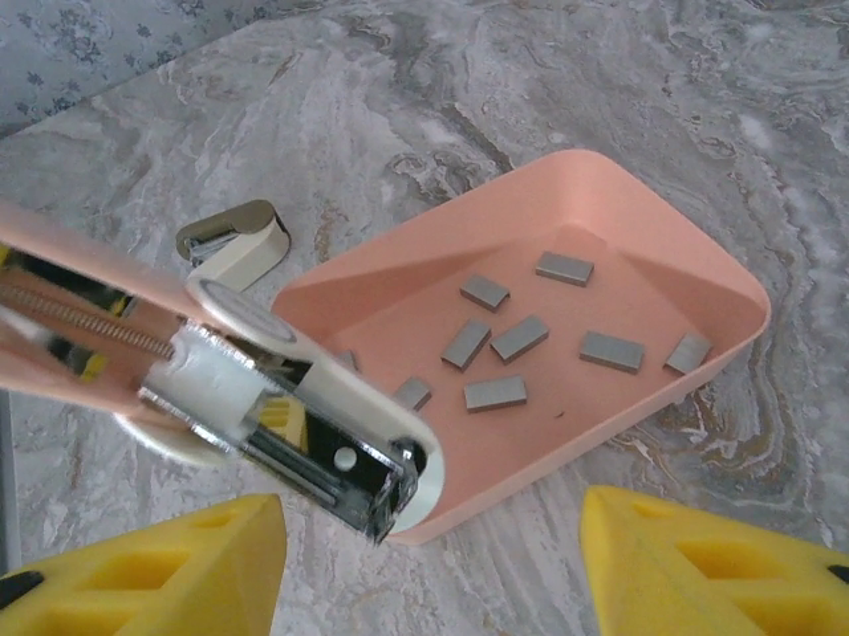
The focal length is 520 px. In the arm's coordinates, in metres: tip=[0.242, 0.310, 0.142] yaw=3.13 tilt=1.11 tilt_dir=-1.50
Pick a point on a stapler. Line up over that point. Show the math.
Stapler: pixel (104, 331)
Going straight down, the gripper lands at: (488, 617)
Error right in the picture ≈ -0.052 m
Error up in the picture ≈ 0.023 m
Picture right, in the arm's axes = (cos(yaw), sin(yaw)) = (cos(3.13), sin(3.13)) = (-1.000, 0.012)
Picture up, in the arm's axes = (-sin(yaw), cos(yaw)) = (-0.012, -1.000)
Move = error right × picture right + error up × picture up = -0.052 × (-1.000, 0.012) + 0.023 × (-0.012, -1.000) = (0.052, -0.024) m
Target = tip + move = (0.242, 0.310) + (0.052, -0.024) = (0.294, 0.286) m
Distance to move = √(0.052² + (-0.024)²) = 0.057 m
Already lined up (within 0.02 m)? 0.057 ≥ 0.02, so no
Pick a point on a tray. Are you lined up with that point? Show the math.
Tray: pixel (385, 301)
Going straight down, the gripper lands at: (488, 617)
Error right in the picture ≈ -0.042 m
Error up in the picture ≈ 0.146 m
Picture right, in the arm's axes = (cos(yaw), sin(yaw)) = (cos(3.13), sin(3.13)) = (-1.000, 0.012)
Picture up, in the arm's axes = (-sin(yaw), cos(yaw)) = (-0.012, -1.000)
Move = error right × picture right + error up × picture up = -0.042 × (-1.000, 0.012) + 0.146 × (-0.012, -1.000) = (0.040, -0.147) m
Target = tip + move = (0.242, 0.310) + (0.040, -0.147) = (0.282, 0.163) m
Distance to move = √(0.040² + (-0.147)²) = 0.152 m
Lined up (within 0.02 m)? 0.152 ≥ 0.02, so no
